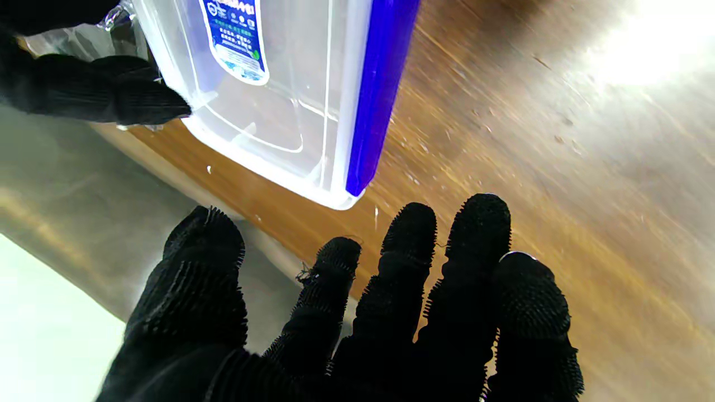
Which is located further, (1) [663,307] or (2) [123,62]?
(1) [663,307]

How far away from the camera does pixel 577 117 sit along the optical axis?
0.516ft

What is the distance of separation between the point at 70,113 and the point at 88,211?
1.297 feet

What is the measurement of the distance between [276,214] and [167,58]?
266 mm

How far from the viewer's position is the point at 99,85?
119mm

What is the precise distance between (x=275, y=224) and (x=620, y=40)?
0.41 meters

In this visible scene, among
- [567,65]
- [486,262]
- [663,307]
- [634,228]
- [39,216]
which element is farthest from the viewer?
[39,216]

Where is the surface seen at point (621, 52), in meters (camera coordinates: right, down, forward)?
(0.118, -0.070, 0.130)

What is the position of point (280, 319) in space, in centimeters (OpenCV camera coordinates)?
(-11.0, 16.7, 48.3)

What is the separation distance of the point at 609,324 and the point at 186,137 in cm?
48.8

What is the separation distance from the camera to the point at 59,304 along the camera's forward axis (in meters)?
0.37

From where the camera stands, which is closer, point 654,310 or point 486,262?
point 486,262

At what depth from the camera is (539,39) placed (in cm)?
14.1

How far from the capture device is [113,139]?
0.47 meters

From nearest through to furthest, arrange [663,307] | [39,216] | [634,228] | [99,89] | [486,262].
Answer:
[486,262] → [99,89] → [634,228] → [663,307] → [39,216]

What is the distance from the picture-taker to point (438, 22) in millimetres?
156

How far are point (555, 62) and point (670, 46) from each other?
0.04 meters

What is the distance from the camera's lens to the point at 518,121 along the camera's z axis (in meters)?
0.17

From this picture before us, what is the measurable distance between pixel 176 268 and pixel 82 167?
1.697 ft

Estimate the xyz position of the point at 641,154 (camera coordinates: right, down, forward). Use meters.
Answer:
(0.150, -0.030, 0.155)

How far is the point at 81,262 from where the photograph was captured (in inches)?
15.52

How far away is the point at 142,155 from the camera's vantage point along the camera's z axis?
0.48 metres

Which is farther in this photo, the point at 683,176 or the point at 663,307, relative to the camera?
the point at 663,307
